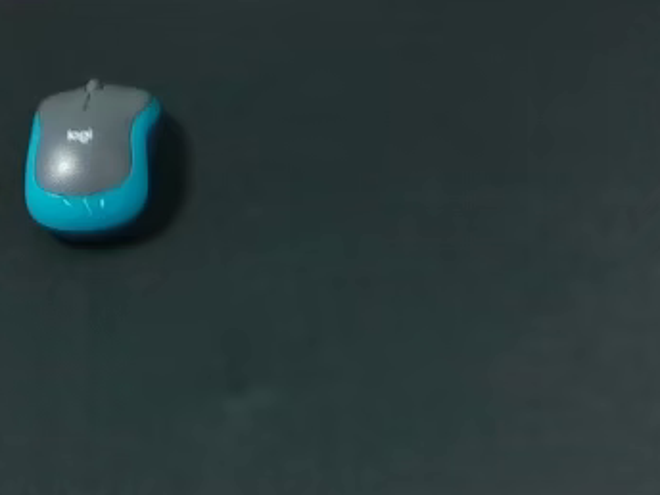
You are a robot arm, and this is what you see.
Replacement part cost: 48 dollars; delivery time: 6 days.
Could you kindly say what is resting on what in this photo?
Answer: A computer mouse is resting on a dark surface.
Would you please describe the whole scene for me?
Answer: A grey and bright blue computer mouse with a white "logi" logo sits near the upper left of the view. It casts a soft shadow to its right, and the rest of the plain, dark surface is empty.
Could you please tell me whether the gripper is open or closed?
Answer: I can't tell, because no part of the gripper is visible in the photo.
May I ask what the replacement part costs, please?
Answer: 48 dollars
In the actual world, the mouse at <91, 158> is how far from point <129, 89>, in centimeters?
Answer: 5.8 cm
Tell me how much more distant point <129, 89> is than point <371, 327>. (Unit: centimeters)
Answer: 7.2 cm
